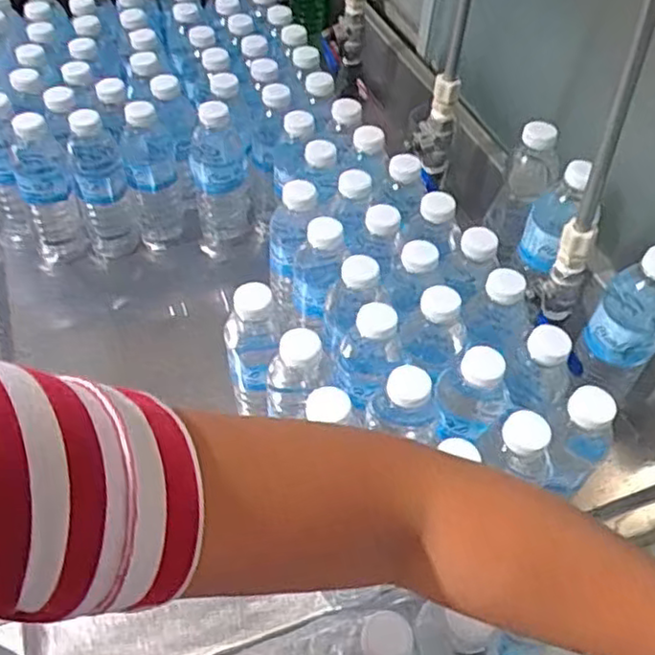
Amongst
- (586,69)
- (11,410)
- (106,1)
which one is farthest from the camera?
(106,1)

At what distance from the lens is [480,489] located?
320 mm

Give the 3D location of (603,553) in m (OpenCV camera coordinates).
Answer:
(0.135, 0.110, 0.331)

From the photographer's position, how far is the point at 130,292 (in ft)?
2.659

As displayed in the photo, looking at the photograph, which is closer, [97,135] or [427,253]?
[427,253]

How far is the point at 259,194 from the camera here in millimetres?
844

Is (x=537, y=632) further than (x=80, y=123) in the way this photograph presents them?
No

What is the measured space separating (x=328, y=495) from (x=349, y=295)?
0.972ft

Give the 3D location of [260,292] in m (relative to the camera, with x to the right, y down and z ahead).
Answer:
(-0.053, -0.028, 0.541)

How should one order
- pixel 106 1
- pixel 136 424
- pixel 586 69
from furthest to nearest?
pixel 106 1
pixel 586 69
pixel 136 424

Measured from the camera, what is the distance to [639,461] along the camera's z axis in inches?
26.94

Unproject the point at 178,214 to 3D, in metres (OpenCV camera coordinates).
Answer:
(-0.185, -0.140, 0.845)

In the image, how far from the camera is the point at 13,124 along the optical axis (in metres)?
0.723

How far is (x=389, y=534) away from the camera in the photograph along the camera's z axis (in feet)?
1.007

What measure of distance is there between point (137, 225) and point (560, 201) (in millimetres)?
487

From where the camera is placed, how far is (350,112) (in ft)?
2.471

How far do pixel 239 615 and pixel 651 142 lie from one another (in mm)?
814

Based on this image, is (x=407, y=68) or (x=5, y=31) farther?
(x=407, y=68)

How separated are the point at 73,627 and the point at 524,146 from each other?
0.592 m

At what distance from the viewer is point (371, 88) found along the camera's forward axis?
1.089 m

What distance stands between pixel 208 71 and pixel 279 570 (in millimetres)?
712

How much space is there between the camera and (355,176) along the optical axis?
662 mm

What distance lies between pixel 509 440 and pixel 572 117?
1.650 feet
